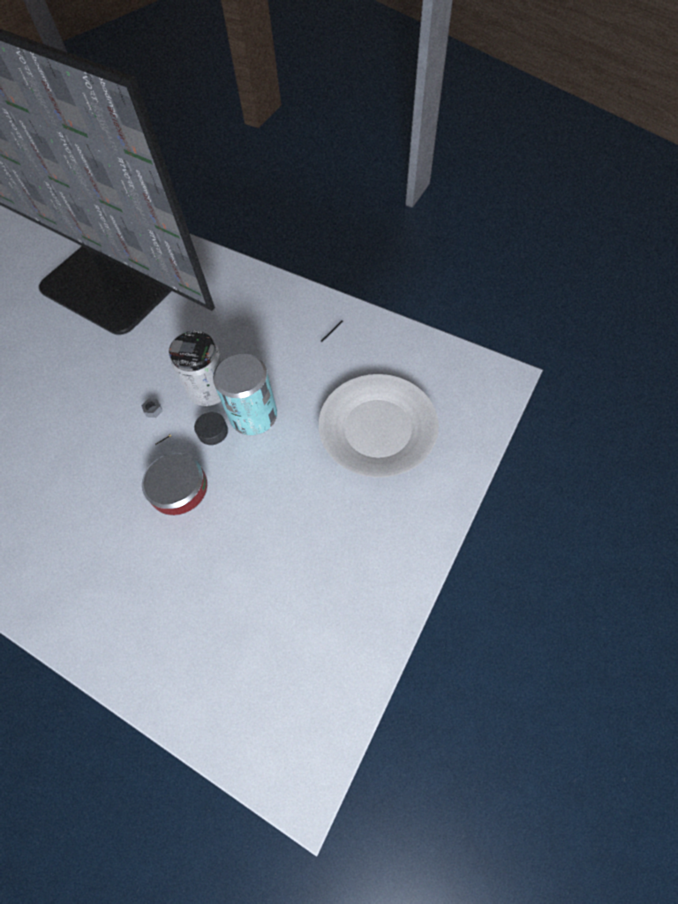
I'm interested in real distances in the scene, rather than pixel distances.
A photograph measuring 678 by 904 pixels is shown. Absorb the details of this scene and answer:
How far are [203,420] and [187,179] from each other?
225.0cm

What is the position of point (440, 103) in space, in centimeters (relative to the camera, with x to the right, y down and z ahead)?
(53.6, -183.1, 277.6)

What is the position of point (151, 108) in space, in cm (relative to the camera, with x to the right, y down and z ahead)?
(-101.6, -186.2, 285.8)

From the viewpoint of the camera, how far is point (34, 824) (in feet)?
4.48

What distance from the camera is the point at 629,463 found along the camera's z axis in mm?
1775

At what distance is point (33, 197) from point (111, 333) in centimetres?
23.7

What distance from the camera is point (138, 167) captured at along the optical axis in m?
0.63

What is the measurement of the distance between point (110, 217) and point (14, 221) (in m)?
0.45

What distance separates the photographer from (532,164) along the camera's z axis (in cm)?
251.8

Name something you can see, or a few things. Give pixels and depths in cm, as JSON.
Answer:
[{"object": "monitor", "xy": [93, 184], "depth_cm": 71.4}, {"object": "plate", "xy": [378, 425], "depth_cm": 79.2}]

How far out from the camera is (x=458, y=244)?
2289 mm

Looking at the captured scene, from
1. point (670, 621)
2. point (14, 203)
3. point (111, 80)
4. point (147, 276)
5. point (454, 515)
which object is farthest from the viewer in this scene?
point (670, 621)

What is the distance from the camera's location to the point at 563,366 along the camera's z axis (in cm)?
196.9

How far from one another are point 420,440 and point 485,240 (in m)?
1.84

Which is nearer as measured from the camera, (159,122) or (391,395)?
(391,395)

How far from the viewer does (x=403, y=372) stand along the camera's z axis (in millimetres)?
841

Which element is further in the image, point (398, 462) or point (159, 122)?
point (159, 122)

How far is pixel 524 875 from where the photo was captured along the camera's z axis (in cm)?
128.0
